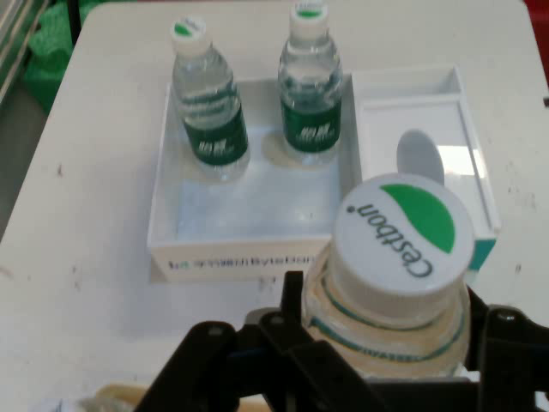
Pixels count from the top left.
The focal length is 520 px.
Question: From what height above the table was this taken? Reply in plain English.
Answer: The lens's height over the table is 47.0 cm.

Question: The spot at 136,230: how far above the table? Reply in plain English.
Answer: Measured up from the table, the spot at 136,230 is at 0.0 cm.

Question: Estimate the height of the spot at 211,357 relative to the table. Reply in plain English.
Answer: Relative to the table, the height of the spot at 211,357 is 35.1 cm.

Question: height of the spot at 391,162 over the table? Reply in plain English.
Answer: The spot at 391,162 is 7.5 cm above the table.

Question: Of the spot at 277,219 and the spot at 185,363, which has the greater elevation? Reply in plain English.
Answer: The one that's higher is the spot at 185,363.

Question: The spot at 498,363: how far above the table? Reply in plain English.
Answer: Relative to the table, the height of the spot at 498,363 is 35.7 cm.

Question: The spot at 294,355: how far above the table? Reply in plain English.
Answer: The spot at 294,355 is 35.8 cm above the table.

